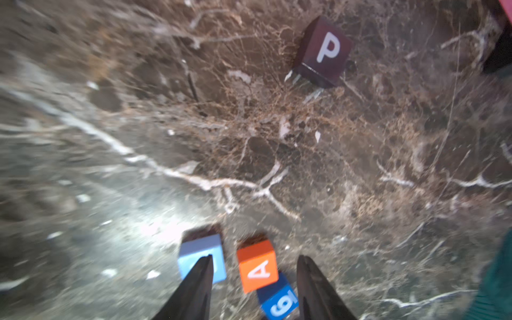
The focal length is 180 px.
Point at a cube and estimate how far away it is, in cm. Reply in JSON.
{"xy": [278, 299], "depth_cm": 15.6}
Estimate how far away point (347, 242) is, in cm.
18.4
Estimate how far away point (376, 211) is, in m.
0.186
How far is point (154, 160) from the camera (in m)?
0.120
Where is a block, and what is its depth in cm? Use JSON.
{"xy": [256, 257], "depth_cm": 14.1}
